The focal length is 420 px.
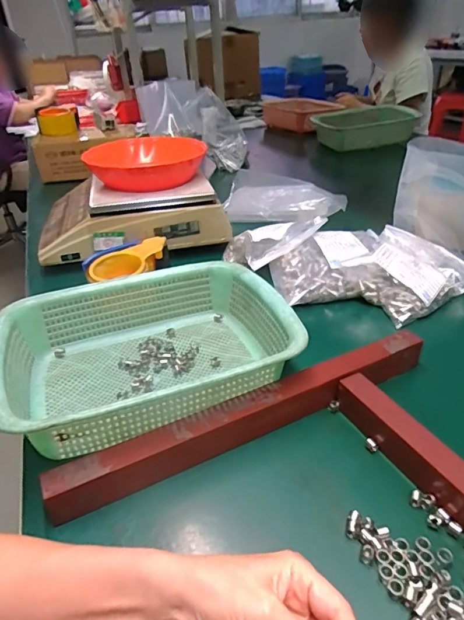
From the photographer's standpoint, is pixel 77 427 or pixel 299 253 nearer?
pixel 77 427

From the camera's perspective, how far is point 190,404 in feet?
1.277

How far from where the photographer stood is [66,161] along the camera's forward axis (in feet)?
3.800

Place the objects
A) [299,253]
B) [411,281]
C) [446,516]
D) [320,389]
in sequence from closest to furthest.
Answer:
[446,516]
[320,389]
[411,281]
[299,253]

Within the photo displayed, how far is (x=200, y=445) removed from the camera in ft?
1.231

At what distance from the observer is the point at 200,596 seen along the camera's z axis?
230 millimetres

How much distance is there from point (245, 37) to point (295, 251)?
5.610ft

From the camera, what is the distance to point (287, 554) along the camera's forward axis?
259mm

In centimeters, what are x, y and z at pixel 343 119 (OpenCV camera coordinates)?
(36.2, -62.1, 138.1)

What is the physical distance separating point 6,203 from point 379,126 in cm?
205.8

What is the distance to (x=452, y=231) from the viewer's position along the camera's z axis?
0.610 metres

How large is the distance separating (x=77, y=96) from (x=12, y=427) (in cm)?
265.4

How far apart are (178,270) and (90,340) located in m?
0.140

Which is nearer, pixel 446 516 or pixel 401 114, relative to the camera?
pixel 446 516

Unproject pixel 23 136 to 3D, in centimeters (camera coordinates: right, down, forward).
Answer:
(-96.7, -80.2, 195.6)

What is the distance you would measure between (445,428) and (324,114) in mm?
1123

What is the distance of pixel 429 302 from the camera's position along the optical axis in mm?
557

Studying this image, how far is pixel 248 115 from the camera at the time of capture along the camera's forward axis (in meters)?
1.778

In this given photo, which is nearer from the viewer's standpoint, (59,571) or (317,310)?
(59,571)

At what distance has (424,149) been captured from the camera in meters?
0.562

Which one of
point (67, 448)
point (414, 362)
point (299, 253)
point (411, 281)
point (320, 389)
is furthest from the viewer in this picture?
point (299, 253)

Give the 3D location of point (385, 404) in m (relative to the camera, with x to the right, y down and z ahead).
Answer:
(0.140, 0.086, 0.385)

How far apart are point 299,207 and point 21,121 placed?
173.6cm
